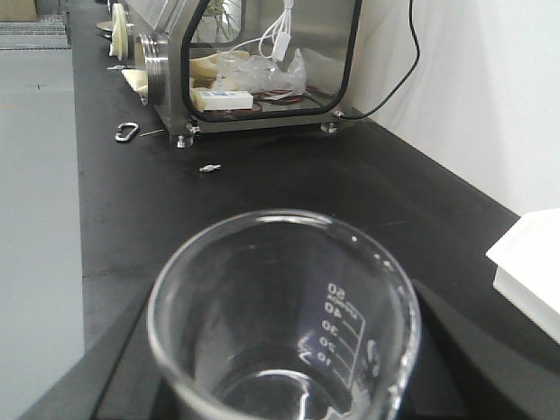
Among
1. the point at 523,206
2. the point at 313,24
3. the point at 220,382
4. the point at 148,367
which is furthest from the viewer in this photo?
the point at 313,24

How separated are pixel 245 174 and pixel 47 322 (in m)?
0.871

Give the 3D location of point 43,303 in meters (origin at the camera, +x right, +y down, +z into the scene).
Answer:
(-0.727, 0.287, 1.399)

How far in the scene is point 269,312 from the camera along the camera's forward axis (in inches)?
4.75

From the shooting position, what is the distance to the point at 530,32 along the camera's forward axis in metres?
0.786

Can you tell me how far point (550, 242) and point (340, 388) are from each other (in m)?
0.660

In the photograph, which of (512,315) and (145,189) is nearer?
(512,315)

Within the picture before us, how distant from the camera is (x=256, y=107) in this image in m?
1.105

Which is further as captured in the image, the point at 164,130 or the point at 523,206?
the point at 164,130

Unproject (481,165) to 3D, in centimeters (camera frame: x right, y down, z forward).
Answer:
(41.9, -9.3, 93.1)

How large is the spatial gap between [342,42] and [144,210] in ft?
2.031

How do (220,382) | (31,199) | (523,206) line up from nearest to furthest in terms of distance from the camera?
(220,382), (523,206), (31,199)

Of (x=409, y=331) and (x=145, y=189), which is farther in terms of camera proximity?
(x=145, y=189)

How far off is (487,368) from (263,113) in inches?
39.21

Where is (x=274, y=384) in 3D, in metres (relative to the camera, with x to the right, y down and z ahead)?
(-0.001, 0.048, 0.124)

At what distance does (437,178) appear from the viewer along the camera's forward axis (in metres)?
0.975

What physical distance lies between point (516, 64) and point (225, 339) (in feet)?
2.912

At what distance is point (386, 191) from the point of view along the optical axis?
899 mm

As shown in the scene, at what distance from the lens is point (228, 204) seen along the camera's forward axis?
80.7 cm

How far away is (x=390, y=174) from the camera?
0.968 metres

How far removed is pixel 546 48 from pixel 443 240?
37.6 cm

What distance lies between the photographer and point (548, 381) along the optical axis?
7.2 cm

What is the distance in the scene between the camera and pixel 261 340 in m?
0.123
